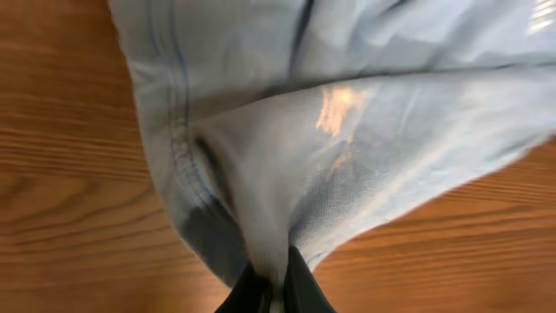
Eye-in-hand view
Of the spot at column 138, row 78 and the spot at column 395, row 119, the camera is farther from the spot at column 395, row 119.
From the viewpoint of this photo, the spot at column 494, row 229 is 9 in away.
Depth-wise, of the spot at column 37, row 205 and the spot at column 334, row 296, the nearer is the spot at column 37, row 205.
